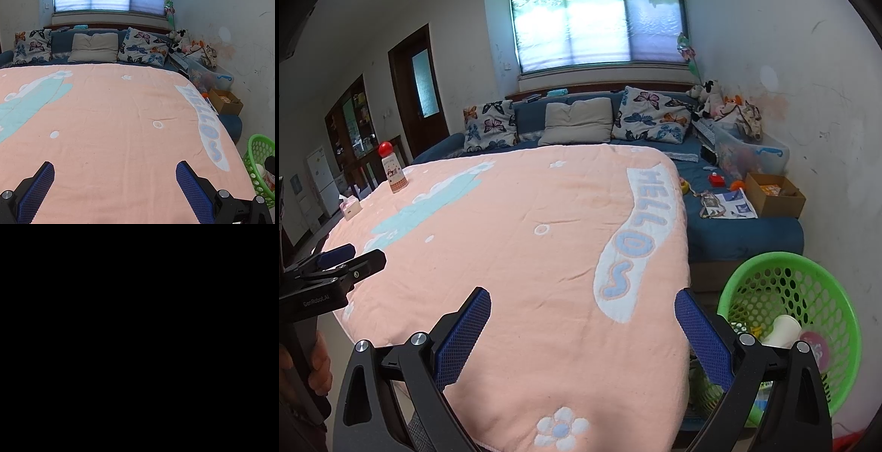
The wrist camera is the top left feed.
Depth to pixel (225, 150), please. From the viewpoint of this photo, pixel (225, 150) is 320 millimetres away.
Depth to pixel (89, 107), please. From the viewpoint of this photo, pixel (89, 107) is 375 millimetres away.
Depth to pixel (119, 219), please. From the viewpoint of this photo, pixel (119, 219) is 171 millimetres away.
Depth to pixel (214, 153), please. From the viewpoint of this photo, pixel (214, 153) is 306 millimetres away.
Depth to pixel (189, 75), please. From the viewpoint of this photo, pixel (189, 75) is 1416 millimetres away.
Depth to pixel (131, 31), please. From the viewpoint of this photo, pixel (131, 31) is 1760 millimetres away.
